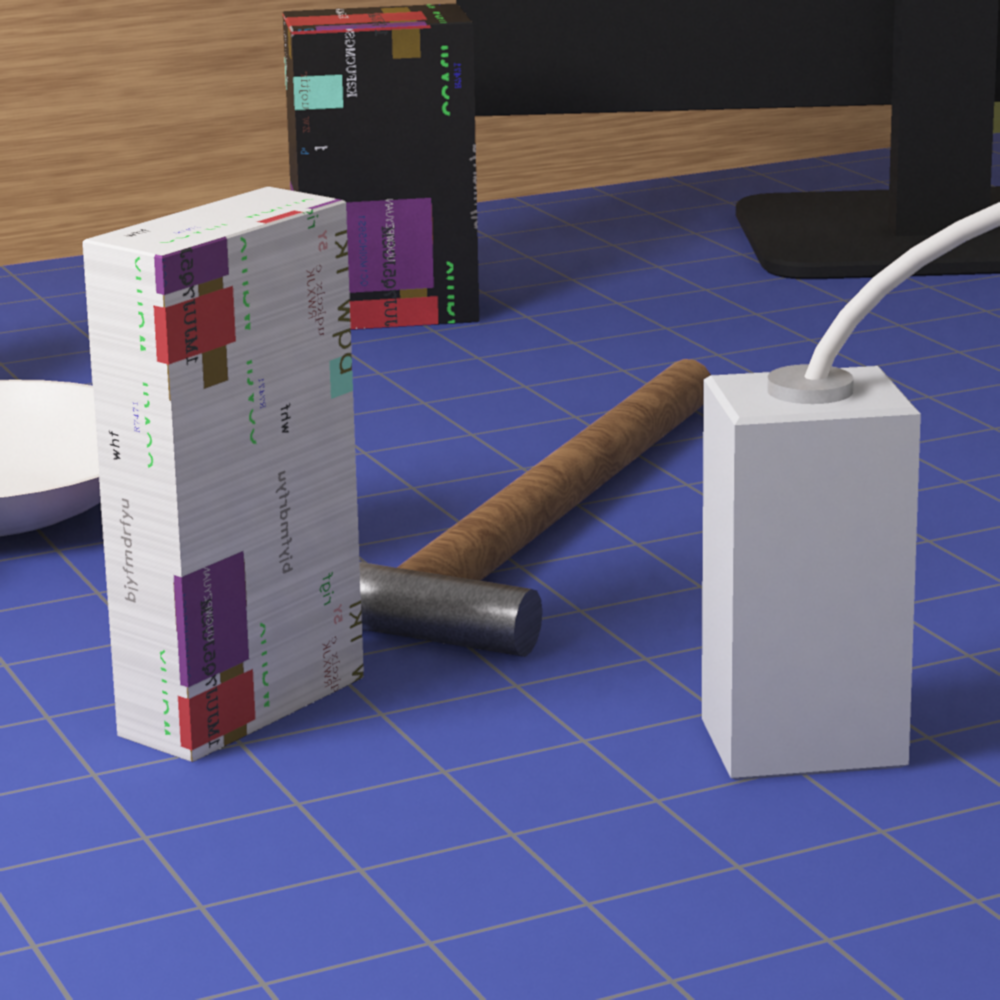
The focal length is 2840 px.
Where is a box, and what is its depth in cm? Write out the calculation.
Position in the image: (391, 153)
Edge pixels: (290, 171), (475, 163)
Size in the image = √((475 − 290)² + (171 − 163)²) = 185 px
Actual size ≈ 9.8 cm
Distance from the camera = focal length × actual size ÷ size in the image = 2840 × 9.8 ÷ 185 = 150.4 cm
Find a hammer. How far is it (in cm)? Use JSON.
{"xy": [513, 520], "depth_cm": 119.1}
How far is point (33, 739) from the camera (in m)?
1.042
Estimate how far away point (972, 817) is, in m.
0.968
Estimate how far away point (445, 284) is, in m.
1.530
